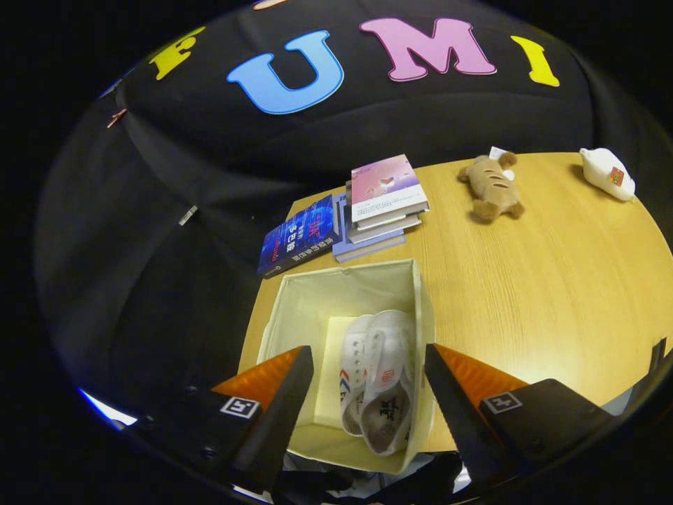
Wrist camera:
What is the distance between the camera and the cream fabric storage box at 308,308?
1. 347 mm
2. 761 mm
1. 347 mm
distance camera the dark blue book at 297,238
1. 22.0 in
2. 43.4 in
1. 22.0 in
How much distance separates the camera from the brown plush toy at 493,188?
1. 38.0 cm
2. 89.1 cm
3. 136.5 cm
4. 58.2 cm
1. 38.0 cm
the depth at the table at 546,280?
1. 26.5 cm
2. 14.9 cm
1. 26.5 cm
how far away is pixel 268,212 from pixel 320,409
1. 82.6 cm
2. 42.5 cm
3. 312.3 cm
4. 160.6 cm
1. 82.6 cm
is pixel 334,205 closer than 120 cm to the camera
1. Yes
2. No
1. Yes
